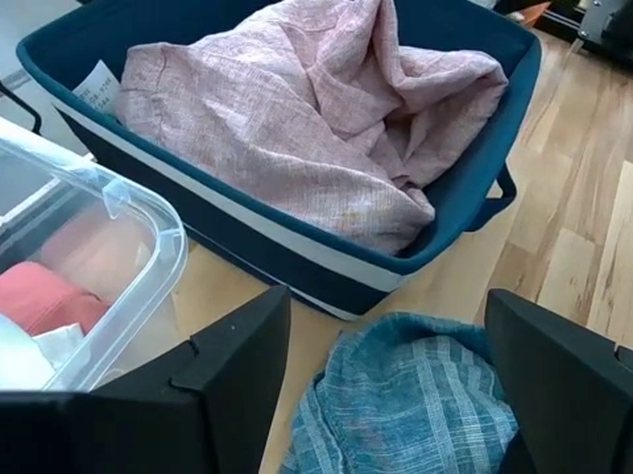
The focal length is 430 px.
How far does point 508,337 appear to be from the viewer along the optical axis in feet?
0.296

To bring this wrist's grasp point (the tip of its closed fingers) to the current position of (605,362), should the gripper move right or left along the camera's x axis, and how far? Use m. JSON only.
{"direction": "right", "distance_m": 0.027}

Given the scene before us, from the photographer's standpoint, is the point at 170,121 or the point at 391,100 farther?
the point at 391,100

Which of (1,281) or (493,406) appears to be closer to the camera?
(493,406)

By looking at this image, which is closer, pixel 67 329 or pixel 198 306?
pixel 67 329

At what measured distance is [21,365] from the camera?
0.218 meters

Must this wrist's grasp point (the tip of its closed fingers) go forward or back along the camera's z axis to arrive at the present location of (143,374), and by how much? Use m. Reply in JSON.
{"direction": "back", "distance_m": 0.043}

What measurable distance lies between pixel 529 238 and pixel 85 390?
1.227 feet

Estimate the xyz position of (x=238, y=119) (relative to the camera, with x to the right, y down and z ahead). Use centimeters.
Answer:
(-4.6, -7.0, 25.8)

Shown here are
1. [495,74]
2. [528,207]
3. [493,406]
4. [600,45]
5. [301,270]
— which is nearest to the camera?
[493,406]

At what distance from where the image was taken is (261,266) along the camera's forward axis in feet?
1.013

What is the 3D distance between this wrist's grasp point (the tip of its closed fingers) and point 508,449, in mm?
156

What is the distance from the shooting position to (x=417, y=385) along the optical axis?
0.789ft

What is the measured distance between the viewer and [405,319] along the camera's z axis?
26.7 cm

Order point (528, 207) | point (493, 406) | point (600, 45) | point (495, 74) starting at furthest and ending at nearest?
point (600, 45) → point (528, 207) → point (495, 74) → point (493, 406)

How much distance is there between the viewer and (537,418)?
7.9cm

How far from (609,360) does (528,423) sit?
2.5 cm

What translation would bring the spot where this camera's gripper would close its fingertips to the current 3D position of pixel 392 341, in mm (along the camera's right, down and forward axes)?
(29, 46, 158)

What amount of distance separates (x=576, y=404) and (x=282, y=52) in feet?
0.976

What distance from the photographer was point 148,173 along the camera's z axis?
0.283 m

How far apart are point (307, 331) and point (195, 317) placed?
0.084 metres

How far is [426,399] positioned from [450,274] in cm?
15.3

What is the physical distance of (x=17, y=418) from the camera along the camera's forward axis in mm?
36

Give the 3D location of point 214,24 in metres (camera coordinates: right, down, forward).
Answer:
(-0.091, -0.191, 0.391)

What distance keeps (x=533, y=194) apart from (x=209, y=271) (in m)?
0.327

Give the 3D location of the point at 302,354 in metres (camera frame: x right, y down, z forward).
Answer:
(-0.010, 0.087, 0.315)

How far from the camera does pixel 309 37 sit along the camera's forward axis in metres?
0.352
